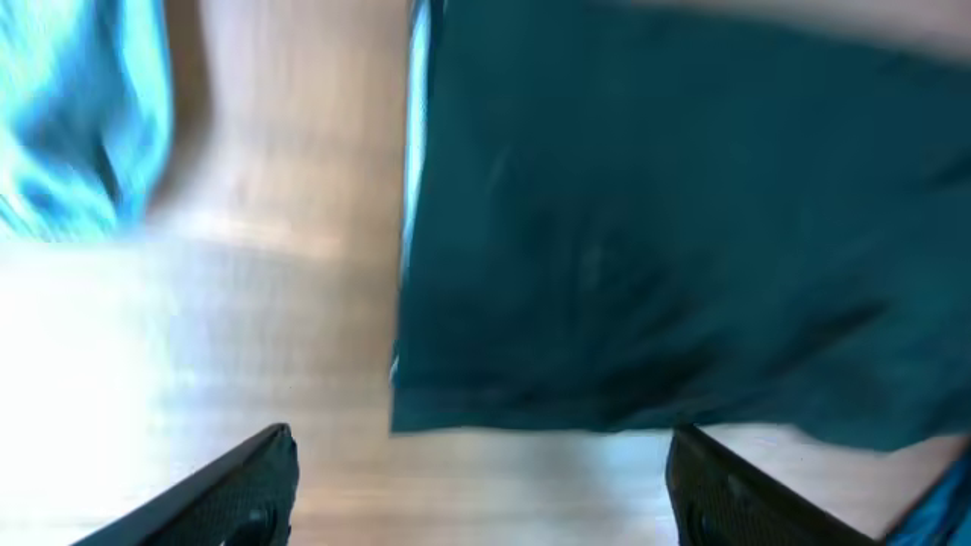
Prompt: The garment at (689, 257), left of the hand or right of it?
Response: right

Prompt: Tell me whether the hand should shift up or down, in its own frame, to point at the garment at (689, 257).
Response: down

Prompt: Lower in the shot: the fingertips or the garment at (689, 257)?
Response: the fingertips

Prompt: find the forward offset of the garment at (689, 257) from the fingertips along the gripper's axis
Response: roughly 206 mm

